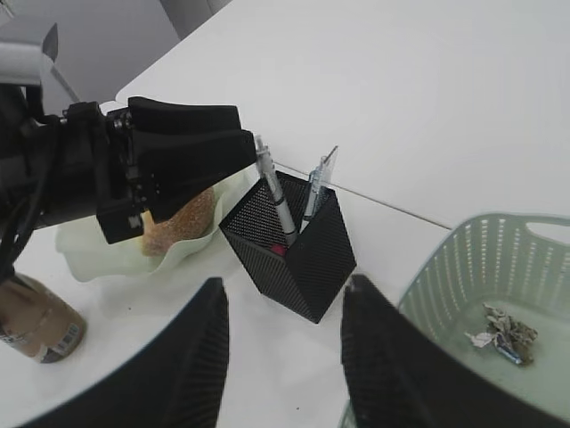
the pen holder at (x=304, y=280) lateral side	right
estimated depth of the pen holder at (x=304, y=280)	13.7 inches
sideways alignment to the silver pen at (x=265, y=167)	left by 0.4 inches
